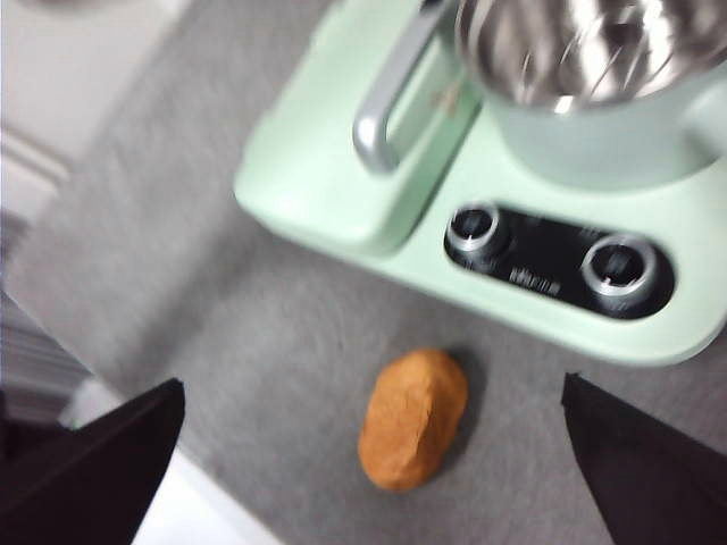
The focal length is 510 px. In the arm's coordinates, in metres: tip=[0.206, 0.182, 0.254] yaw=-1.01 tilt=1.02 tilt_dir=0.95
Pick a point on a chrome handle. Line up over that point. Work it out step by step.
Chrome handle: at (377, 153)
Spot straight below the gripper: (581, 501)
Error right in the picture: about -0.062 m
Error up in the picture: about 0.194 m
Picture right, in the arm's axes = (cos(yaw), sin(yaw)) = (cos(-1.01), sin(-1.01)) = (0.532, -0.847)
Picture up, in the arm's axes = (-sin(yaw), cos(yaw)) = (0.847, 0.532)
Move = error right * picture right + error up * picture up = -0.062 * (0.532, -0.847) + 0.194 * (0.847, 0.532) = (0.131, 0.156) m
Target = tip + move = (0.206, 0.182) + (0.131, 0.156) = (0.337, 0.338) m
Length of the move = sqrt(0.131^2 + 0.156^2) = 0.204 m
Already lined up (within 0.02 m)? 0.204 >= 0.02, so no
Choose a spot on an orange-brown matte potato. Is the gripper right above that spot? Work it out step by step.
Orange-brown matte potato: at (417, 402)
Spot straight below the gripper: (581, 501)
Error right in the picture: about -0.076 m
Error up in the picture: about 0.054 m
Picture right, in the arm's axes = (cos(yaw), sin(yaw)) = (cos(-1.01), sin(-1.01)) = (0.532, -0.847)
Picture up, in the arm's axes = (-sin(yaw), cos(yaw)) = (0.847, 0.532)
Move = error right * picture right + error up * picture up = -0.076 * (0.532, -0.847) + 0.054 * (0.847, 0.532) = (0.005, 0.093) m
Target = tip + move = (0.206, 0.182) + (0.005, 0.093) = (0.211, 0.275) m
Length of the move = sqrt(0.005^2 + 0.093^2) = 0.093 m
Lined up (within 0.02 m)? 0.093 >= 0.02, so no
